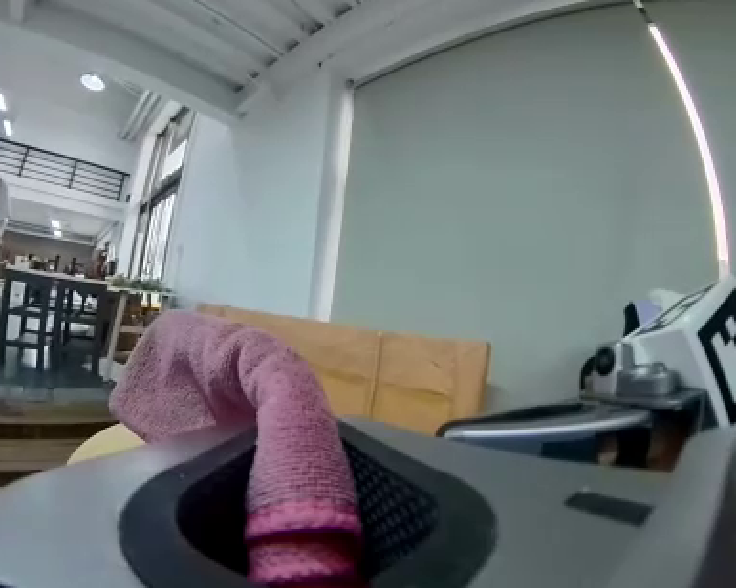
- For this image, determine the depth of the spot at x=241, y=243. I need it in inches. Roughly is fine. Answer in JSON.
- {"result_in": 74}
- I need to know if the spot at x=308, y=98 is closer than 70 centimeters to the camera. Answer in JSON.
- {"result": false}
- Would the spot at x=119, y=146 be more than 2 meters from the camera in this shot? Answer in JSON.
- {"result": true}
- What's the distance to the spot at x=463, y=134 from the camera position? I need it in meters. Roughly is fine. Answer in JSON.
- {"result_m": 1.30}
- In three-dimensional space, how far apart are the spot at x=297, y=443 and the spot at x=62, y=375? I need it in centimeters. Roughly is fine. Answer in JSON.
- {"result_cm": 267}
